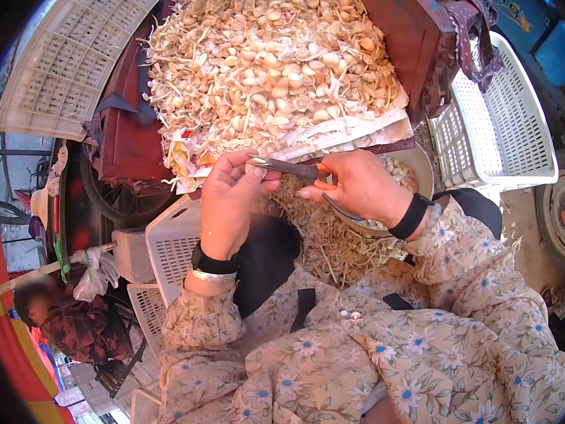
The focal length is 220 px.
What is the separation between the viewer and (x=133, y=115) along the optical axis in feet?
1.172

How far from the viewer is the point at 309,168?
0.269m

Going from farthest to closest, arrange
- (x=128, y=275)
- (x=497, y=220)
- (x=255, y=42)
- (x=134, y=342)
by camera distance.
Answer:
(x=134, y=342), (x=128, y=275), (x=255, y=42), (x=497, y=220)

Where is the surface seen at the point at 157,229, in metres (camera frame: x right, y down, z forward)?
(-0.491, 0.065, 0.750)

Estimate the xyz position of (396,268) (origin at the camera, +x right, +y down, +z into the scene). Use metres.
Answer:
(0.199, 0.098, 0.333)

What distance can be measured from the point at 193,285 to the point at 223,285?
3.7 cm

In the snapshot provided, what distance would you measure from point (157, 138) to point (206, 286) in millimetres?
377

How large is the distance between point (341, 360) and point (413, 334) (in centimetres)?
8.3

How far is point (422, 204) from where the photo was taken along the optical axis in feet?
0.727

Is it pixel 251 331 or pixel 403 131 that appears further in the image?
pixel 251 331

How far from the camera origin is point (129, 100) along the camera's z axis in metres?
0.348

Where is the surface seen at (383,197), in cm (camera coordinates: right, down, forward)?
(11.7, -1.8, 23.3)

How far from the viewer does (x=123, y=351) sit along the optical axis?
0.714m

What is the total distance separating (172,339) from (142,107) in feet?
1.538

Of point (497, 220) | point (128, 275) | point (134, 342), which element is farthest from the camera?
point (134, 342)

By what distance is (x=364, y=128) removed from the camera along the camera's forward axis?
315mm

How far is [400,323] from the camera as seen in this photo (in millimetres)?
191

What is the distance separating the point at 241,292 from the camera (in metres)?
0.335

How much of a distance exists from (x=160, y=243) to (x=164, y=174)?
42.2cm

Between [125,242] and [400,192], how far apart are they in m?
0.842

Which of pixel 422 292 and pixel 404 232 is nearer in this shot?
pixel 404 232

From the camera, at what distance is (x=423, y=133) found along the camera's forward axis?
645 millimetres

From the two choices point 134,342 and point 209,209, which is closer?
point 209,209
